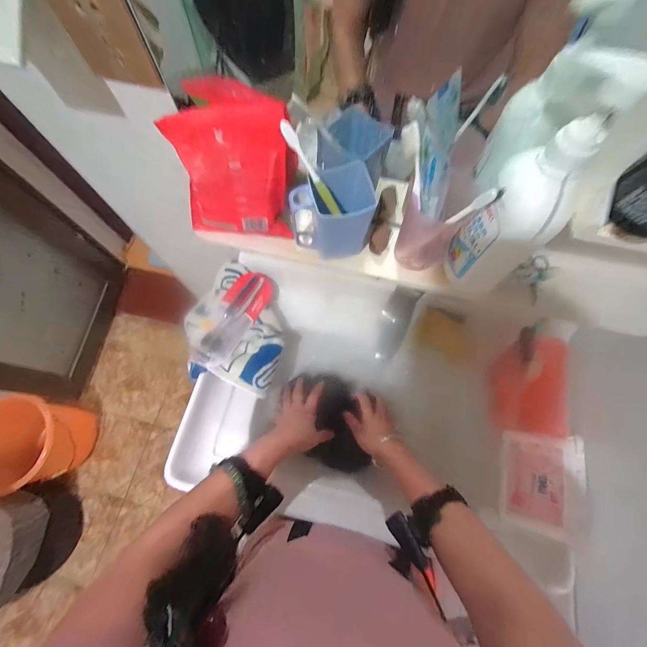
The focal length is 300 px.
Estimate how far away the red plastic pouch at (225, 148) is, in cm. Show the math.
Edge pixels: (222, 76), (222, 232)
Actual span across the line of sight ≈ 20.5 cm
Apparent span = 232 − 76 = 156 px
Distance = focal length × actual span / apparent span = 300 × 20.5 / 156 = 39.4 cm
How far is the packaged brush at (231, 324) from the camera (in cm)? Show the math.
Edge pixels: (260, 273), (191, 361)
Actual span across the line of sight ≈ 23.0 cm
Apparent span = √((260 − 191)² + (361 − 273)²) = 112 px
Distance = focal length × actual span / apparent span = 300 × 23.0 / 112 = 61.6 cm
